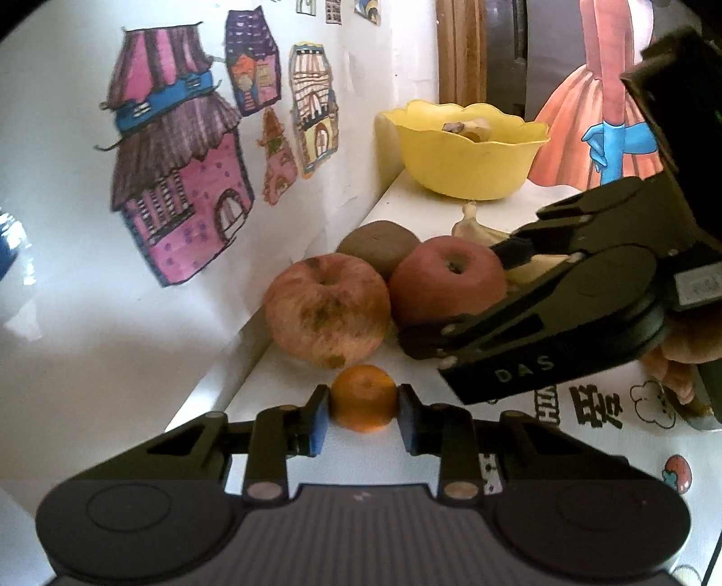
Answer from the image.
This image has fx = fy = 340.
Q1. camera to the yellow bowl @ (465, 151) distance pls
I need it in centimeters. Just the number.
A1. 31.5

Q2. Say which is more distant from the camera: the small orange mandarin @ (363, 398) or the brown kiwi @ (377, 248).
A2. brown kiwi

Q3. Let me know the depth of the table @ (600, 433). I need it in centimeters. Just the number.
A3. 14.2

